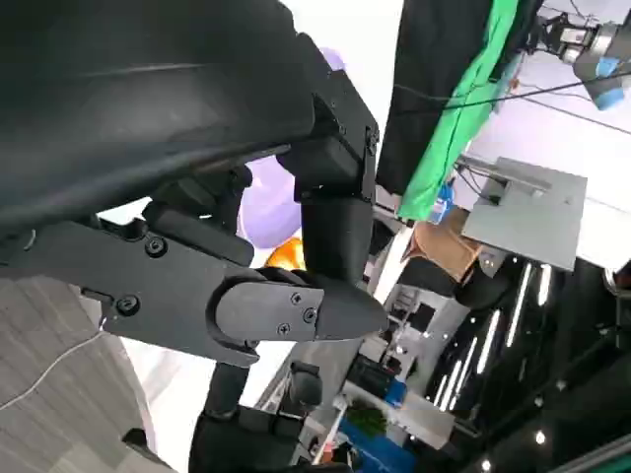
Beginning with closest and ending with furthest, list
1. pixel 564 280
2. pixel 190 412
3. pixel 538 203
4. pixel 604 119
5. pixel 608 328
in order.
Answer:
1. pixel 190 412
2. pixel 538 203
3. pixel 604 119
4. pixel 608 328
5. pixel 564 280

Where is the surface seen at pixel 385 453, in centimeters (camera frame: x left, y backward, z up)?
(-84.4, -505.5, -284.6)

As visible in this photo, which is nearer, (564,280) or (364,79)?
(364,79)

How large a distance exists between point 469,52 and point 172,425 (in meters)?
0.75

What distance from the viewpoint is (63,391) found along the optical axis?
1.30 m

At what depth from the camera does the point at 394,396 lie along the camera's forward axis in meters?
5.23

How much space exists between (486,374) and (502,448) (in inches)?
49.04

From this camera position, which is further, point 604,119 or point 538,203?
point 604,119

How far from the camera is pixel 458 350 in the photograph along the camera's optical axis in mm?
5228

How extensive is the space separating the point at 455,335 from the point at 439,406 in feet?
3.19

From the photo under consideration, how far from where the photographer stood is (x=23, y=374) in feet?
3.71

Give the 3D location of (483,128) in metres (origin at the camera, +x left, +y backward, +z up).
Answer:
(-0.883, -2.095, 0.596)

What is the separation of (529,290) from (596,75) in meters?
4.28

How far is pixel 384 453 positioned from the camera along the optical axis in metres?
5.06

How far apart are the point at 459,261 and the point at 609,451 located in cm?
249.6

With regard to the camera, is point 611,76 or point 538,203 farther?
point 538,203

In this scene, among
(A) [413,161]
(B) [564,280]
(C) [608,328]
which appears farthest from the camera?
(B) [564,280]

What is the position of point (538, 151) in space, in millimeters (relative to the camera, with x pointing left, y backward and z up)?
(-1146, -2025, 458)

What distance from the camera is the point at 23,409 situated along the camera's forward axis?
1182 mm

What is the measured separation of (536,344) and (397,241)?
13.324 feet

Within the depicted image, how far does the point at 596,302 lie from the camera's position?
3804mm

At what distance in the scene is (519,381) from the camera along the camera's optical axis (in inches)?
172.91

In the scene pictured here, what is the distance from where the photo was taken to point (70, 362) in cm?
127.7
